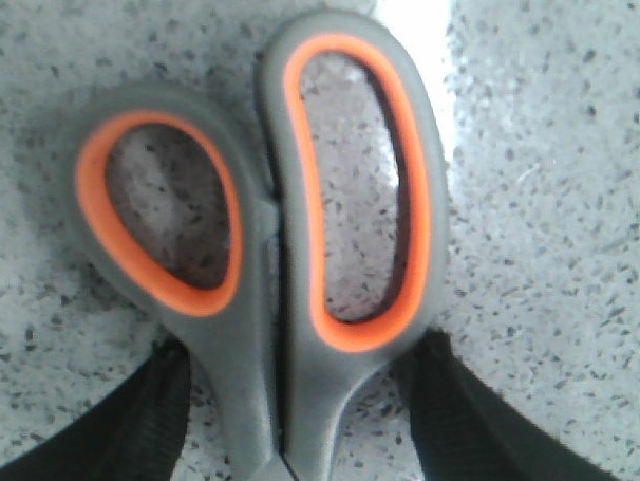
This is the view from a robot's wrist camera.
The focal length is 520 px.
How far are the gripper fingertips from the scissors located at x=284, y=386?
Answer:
0.4 centimetres
